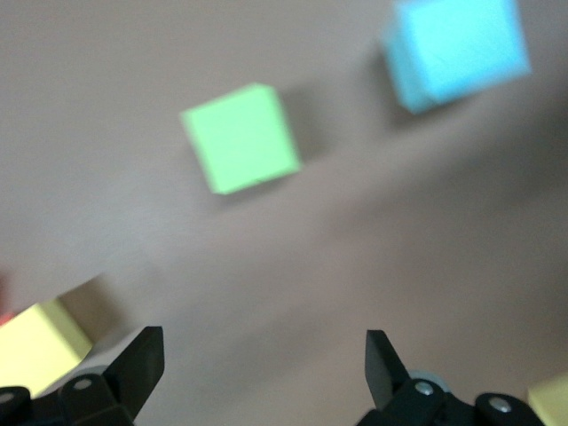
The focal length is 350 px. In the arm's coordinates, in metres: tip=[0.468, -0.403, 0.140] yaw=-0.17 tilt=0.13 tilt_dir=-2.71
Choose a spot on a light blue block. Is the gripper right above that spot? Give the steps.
Light blue block: pixel (450, 48)
Spot straight below the gripper: (293, 258)
Gap right in the image ≈ 0.104 m
Gap up in the image ≈ 0.153 m
Image right, in the arm's axes = (cos(yaw), sin(yaw)) = (cos(-0.17), sin(-0.17)) = (0.986, -0.169)
Image up, in the arm's axes = (-sin(yaw), cos(yaw)) = (0.169, 0.986)
Move = gap right × image right + gap up × image up = 0.104 × (0.986, -0.169) + 0.153 × (0.169, 0.986) = (0.128, 0.133) m
Target = tip + move = (0.468, -0.403) + (0.128, 0.133) = (0.596, -0.270) m
Length of the move = √(0.128² + 0.133²) = 0.185 m
Lined up (within 0.02 m)? 0.185 ≥ 0.02, so no
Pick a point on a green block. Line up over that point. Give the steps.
Green block: pixel (241, 138)
Spot straight below the gripper: (293, 258)
Gap right in the image ≈ -0.028 m
Gap up in the image ≈ 0.104 m
Image right, in the arm's axes = (cos(yaw), sin(yaw)) = (cos(-0.17), sin(-0.17)) = (0.986, -0.169)
Image up, in the arm's axes = (-sin(yaw), cos(yaw)) = (0.169, 0.986)
Move = gap right × image right + gap up × image up = -0.028 × (0.986, -0.169) + 0.104 × (0.169, 0.986) = (-0.010, 0.107) m
Target = tip + move = (0.468, -0.403) + (-0.010, 0.107) = (0.458, -0.296) m
Length of the move = √((-0.010)² + 0.107²) = 0.107 m
Lined up already (within 0.02 m)? 0.107 ≥ 0.02, so no
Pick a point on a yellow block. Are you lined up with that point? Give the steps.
Yellow block: pixel (44, 343)
Spot straight below the gripper: (293, 258)
Gap right in the image ≈ -0.208 m
Gap up in the image ≈ -0.061 m
Image right, in the arm's axes = (cos(yaw), sin(yaw)) = (cos(-0.17), sin(-0.17)) = (0.986, -0.169)
Image up, in the arm's axes = (-sin(yaw), cos(yaw)) = (0.169, 0.986)
Move = gap right × image right + gap up × image up = -0.208 × (0.986, -0.169) + (-0.061) × (0.169, 0.986) = (-0.215, -0.025) m
Target = tip + move = (0.468, -0.403) + (-0.215, -0.025) = (0.253, -0.428) m
Length of the move = √((-0.215)² + (-0.025)²) = 0.216 m
Lined up (within 0.02 m)? 0.216 ≥ 0.02, so no
